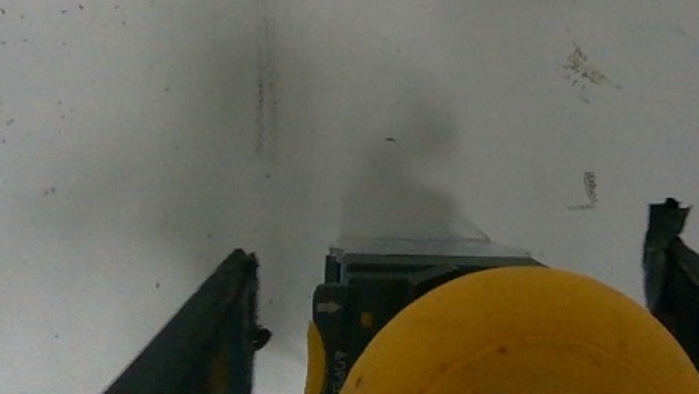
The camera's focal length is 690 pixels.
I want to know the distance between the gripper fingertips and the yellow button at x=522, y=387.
I estimate 38 millimeters.
